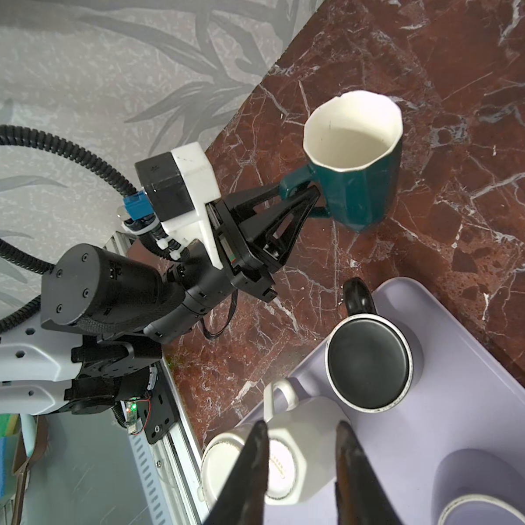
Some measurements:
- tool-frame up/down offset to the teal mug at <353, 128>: 7 cm up.
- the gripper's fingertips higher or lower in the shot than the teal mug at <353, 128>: Lower.
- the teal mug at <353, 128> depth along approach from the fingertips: 23 cm.
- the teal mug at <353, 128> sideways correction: 5 cm to the right.
